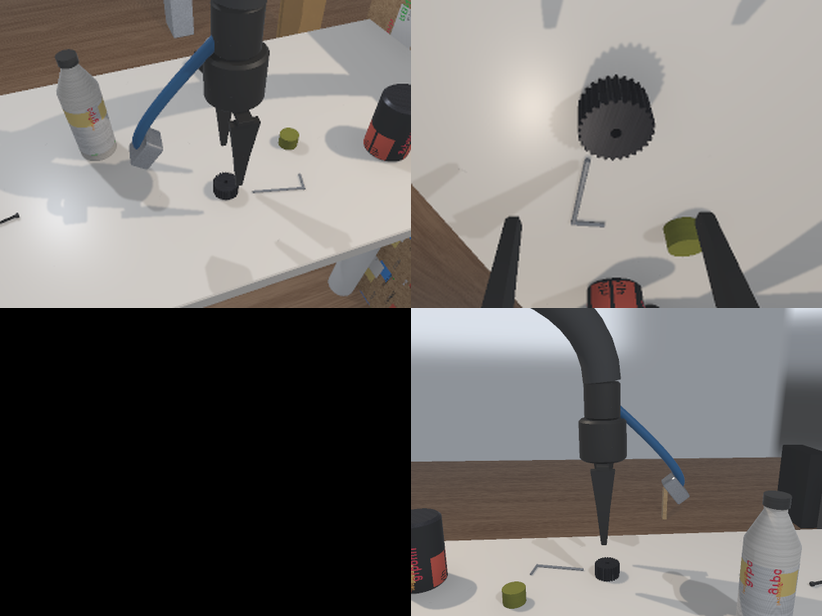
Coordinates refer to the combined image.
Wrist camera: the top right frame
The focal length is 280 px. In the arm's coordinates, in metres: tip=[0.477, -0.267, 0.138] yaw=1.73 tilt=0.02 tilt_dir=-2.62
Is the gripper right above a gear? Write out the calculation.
Gear: pixel (614, 114)
Where the gripper would land: (602, 140)
Error right in the image ≈ 0.006 m
Error up in the image ≈ 0.016 m
Image right, in the arm's axes = (cos(yaw), sin(yaw)) = (cos(1.73), sin(1.73)) = (-0.159, 0.987)
Image up, in the arm's axes = (-sin(yaw), cos(yaw)) = (-0.987, -0.159)
Move = error right × image right + error up × image up = 0.006 × (-0.159, 0.987) + 0.016 × (-0.987, -0.159) = (-0.017, 0.003) m
Goal = tip + move = (0.477, -0.267) + (-0.017, 0.003) = (0.460, -0.264) m
Length of the move = √((-0.017)² + 0.003²) = 0.017 m
Lined up (within 0.02 m)? 0.017 < 0.02, so yes
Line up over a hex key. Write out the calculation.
Hex key: pixel (579, 199)
Where the gripper would land: (602, 140)
Error right in the image ≈ -0.014 m
Error up in the image ≈ -0.078 m
Image right, in the arm's axes = (cos(yaw), sin(yaw)) = (cos(1.73), sin(1.73)) = (-0.159, 0.987)
Image up, in the arm's axes = (-sin(yaw), cos(yaw)) = (-0.987, -0.159)
Move = error right × image right + error up × image up = -0.014 × (-0.159, 0.987) + (-0.078) × (-0.987, -0.159) = (0.079, -0.001) m
Goal = tip + move = (0.477, -0.267) + (0.079, -0.001) = (0.556, -0.268) m
Length of the move = √(0.079² + (-0.001)²) = 0.079 m
Lined up before the move (within 0.02 m)? 0.079 ≥ 0.02, so no
